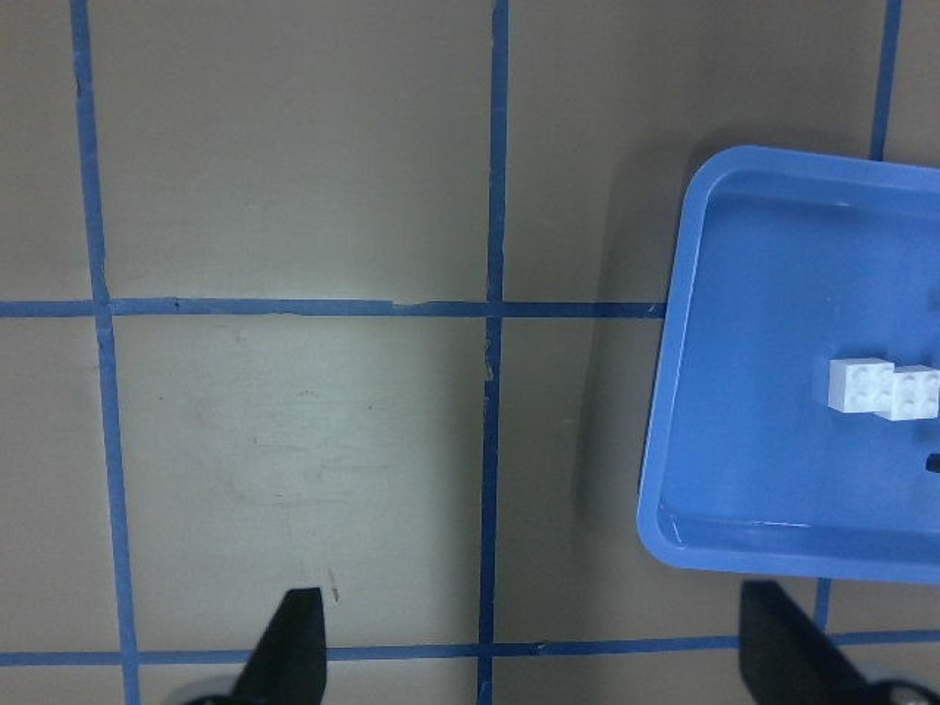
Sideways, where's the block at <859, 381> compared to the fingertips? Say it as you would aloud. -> right by two hundred thirty-two millimetres
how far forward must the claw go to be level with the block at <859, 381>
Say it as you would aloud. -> two hundred seventy-nine millimetres
